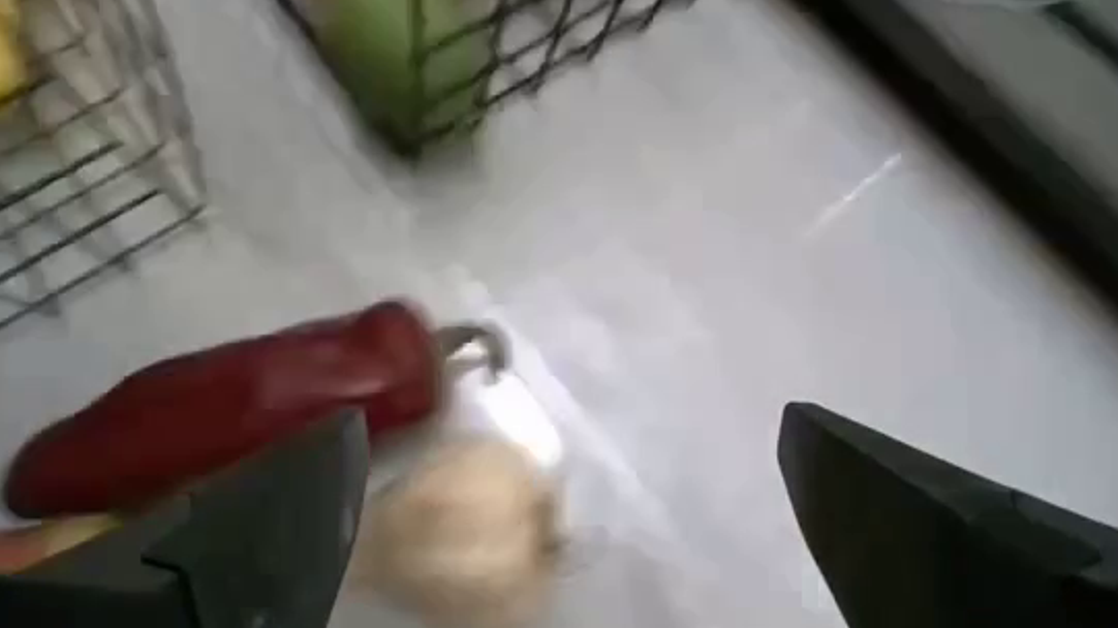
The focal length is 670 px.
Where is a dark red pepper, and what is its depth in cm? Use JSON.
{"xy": [236, 412], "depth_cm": 17.4}
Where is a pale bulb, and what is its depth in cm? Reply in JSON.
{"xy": [461, 525], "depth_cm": 15.6}
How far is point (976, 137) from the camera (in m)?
0.239
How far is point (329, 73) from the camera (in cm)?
25.1
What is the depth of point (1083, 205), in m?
0.225
